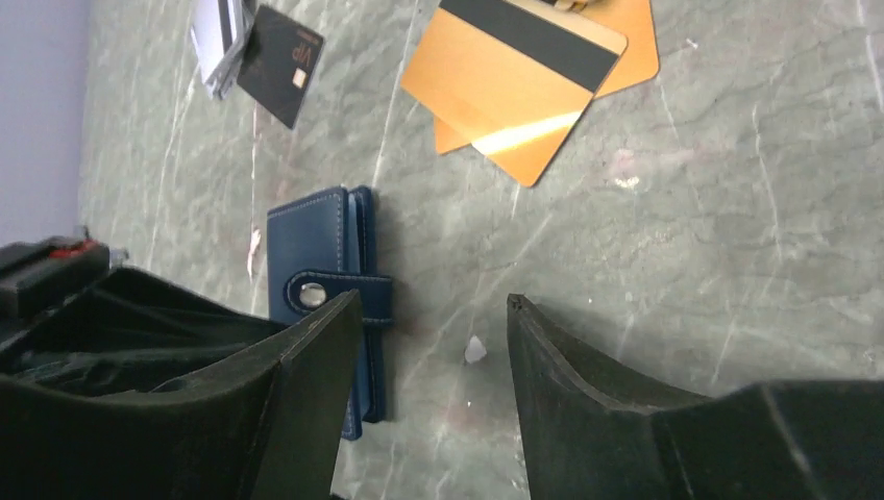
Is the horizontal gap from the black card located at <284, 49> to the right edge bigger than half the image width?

yes

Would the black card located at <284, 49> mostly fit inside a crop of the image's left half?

yes

